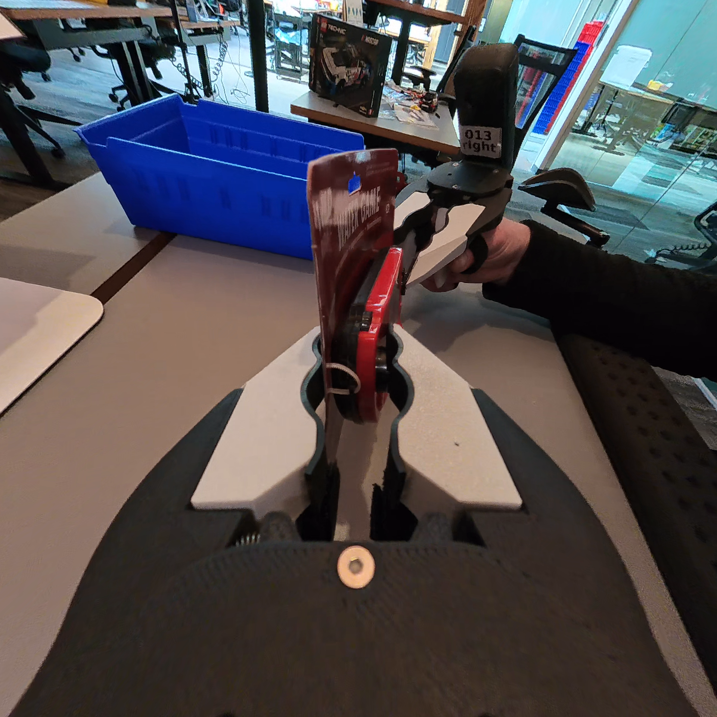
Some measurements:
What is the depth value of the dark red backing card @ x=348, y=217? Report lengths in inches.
Around 5.1 in.
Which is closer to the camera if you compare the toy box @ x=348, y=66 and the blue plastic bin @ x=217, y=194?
The blue plastic bin.
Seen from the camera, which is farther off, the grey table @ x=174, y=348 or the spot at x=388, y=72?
The spot at x=388, y=72.
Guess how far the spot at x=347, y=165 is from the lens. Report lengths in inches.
Around 4.7 in.
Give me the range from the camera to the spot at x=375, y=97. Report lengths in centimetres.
Around 131.4 cm.
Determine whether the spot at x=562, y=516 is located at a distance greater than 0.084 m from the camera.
Nope.
